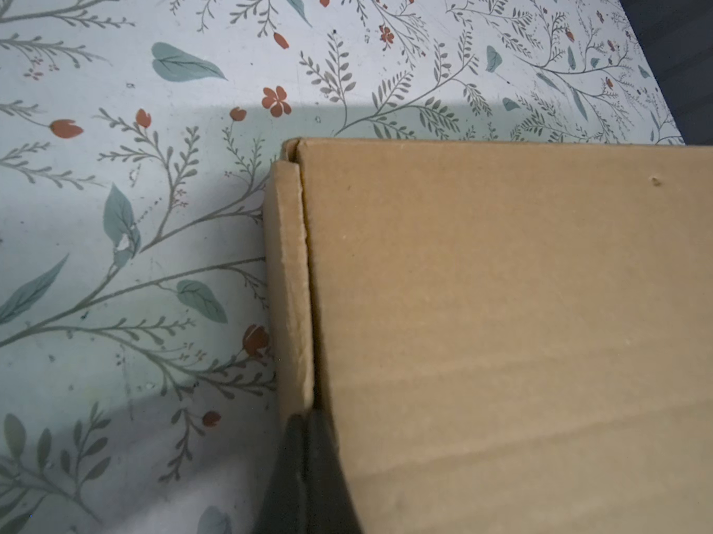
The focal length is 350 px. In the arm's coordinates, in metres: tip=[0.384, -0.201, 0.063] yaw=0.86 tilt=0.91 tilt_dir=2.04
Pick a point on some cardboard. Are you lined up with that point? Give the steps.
Cardboard: at (539, 310)
Where the gripper would land, going straight down: (246, 417)
Gap right in the picture ≈ 0.081 m
Gap up in the picture ≈ 0.033 m
Picture right, in the arm's axes = (cos(yaw), sin(yaw)) = (cos(0.86), sin(0.86)) = (0.652, 0.758)
Picture up, in the arm's axes = (-sin(yaw), cos(yaw)) = (-0.758, 0.652)
Move = gap right × picture right + gap up × picture up = 0.081 × (0.652, 0.758) + 0.033 × (-0.758, 0.652) = (0.028, 0.083) m
New position = tip + move = (0.384, -0.201) + (0.028, 0.083) = (0.412, -0.118) m
Length of the move = √(0.028² + 0.083²) = 0.088 m
Lined up (within 0.02 m)? 0.088 ≥ 0.02, so no
